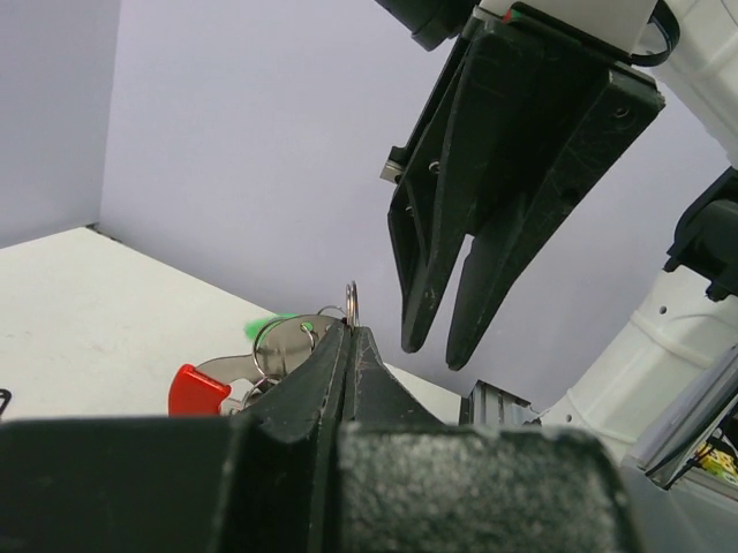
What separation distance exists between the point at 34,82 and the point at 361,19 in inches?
17.76

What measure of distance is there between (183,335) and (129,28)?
48.7cm

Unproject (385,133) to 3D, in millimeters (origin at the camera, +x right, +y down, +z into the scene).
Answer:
(28, -215, 654)

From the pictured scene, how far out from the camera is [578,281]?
0.66 meters

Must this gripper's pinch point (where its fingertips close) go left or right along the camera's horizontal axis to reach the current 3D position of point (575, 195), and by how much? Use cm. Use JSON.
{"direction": "right", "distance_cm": 8.4}

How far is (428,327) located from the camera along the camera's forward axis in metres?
0.18

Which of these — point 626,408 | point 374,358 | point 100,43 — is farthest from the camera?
point 100,43

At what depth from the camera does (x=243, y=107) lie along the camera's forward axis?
693mm

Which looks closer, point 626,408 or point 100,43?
point 626,408

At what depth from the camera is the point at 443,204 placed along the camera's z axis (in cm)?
17.2

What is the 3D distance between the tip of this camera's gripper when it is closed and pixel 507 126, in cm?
9.2

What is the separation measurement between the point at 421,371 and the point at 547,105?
25.46 inches

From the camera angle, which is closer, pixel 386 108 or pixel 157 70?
pixel 386 108

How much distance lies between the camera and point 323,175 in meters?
0.70

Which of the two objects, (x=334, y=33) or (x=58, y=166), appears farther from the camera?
(x=58, y=166)

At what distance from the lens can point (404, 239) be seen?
21.4cm

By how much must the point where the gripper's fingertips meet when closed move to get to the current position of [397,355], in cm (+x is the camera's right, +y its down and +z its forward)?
(5.7, 10.8, 62.2)

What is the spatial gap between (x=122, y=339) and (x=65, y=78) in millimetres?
396

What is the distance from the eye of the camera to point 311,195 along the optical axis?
71.4 centimetres

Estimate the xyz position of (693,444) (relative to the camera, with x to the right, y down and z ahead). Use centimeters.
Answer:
(46.9, 23.3, 64.3)

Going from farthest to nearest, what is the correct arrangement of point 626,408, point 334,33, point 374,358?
point 334,33 → point 626,408 → point 374,358

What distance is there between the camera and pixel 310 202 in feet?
2.35

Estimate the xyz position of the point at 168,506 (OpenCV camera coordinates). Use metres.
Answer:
(-0.013, 0.015, 0.030)

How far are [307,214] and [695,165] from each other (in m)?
0.54

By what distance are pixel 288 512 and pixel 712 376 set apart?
773 mm

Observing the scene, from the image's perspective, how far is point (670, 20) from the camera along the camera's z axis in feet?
0.74

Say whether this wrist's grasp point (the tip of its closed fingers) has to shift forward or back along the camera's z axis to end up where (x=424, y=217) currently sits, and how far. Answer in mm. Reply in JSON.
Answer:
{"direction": "forward", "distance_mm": 48}
